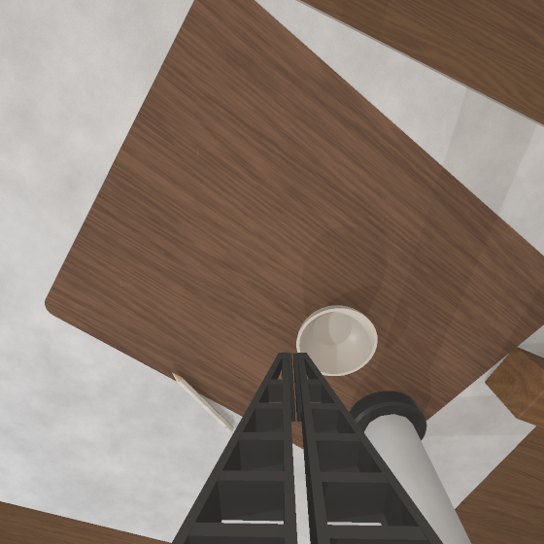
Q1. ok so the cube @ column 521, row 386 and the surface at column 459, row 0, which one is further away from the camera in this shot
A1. The farther one is the surface at column 459, row 0.

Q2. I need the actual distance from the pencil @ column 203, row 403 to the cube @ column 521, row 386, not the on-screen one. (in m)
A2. I get 0.344 m.

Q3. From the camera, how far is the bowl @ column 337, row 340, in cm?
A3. About 34.1 cm from the camera.

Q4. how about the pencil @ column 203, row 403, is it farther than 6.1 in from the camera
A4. Yes

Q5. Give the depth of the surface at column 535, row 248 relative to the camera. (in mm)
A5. Looks like 305 mm.

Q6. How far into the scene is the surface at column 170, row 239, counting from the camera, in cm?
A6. The surface at column 170, row 239 sits about 30.4 cm away.

